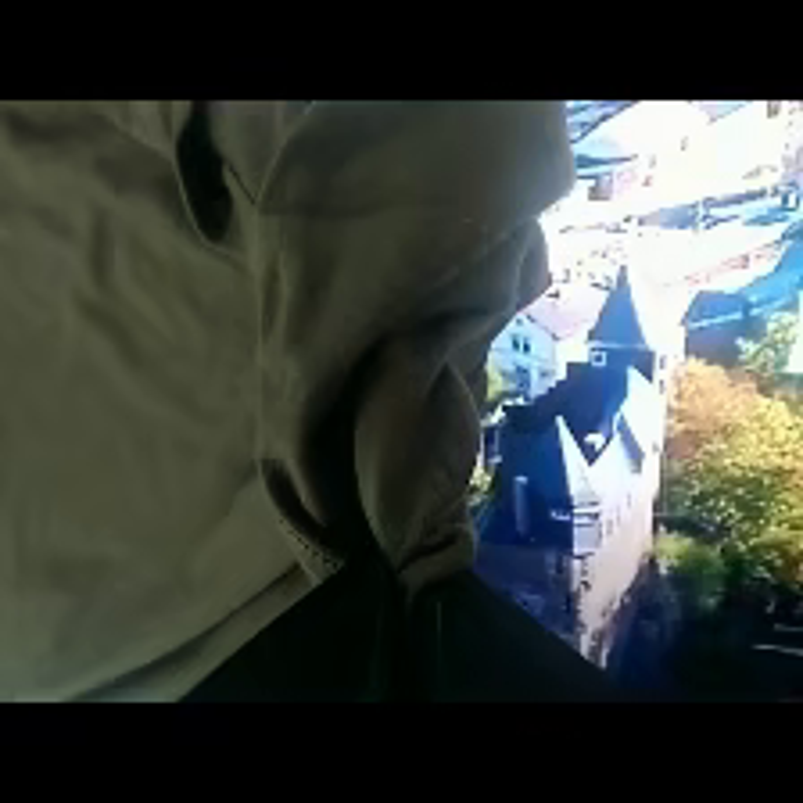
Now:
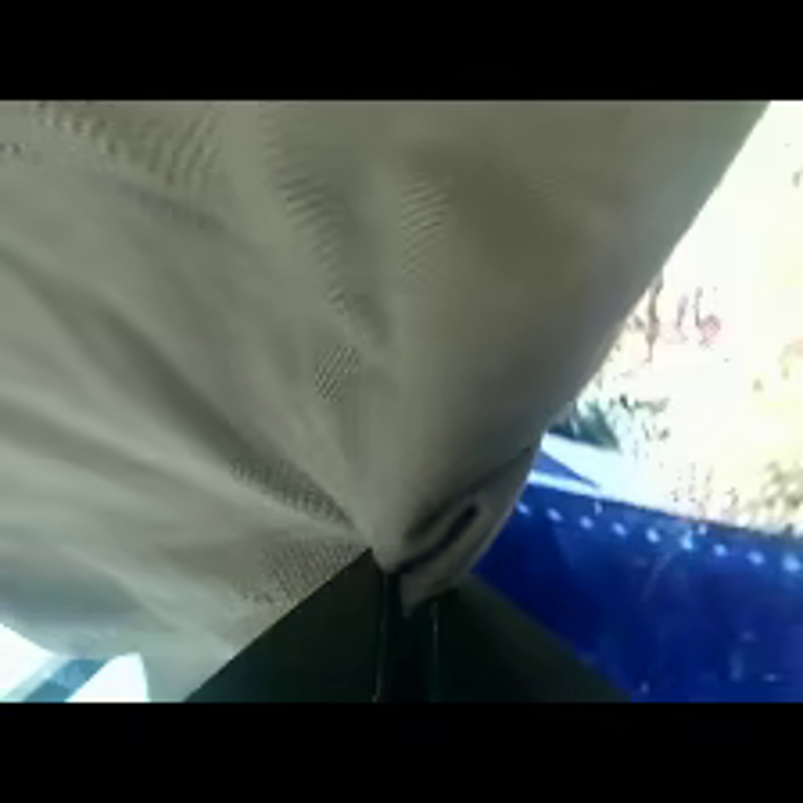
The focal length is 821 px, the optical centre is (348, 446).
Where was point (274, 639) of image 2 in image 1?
on the gripper
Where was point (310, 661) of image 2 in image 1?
on the gripper
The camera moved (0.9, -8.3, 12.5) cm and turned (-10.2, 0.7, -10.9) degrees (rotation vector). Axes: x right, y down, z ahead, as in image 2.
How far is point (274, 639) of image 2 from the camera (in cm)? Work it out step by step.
In image 1: it moves with the camera, so can't triangulate
Depth ~ 11.8 cm
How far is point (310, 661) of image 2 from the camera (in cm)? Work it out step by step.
In image 1: it moves with the camera, so can't triangulate
Depth ~ 11.1 cm
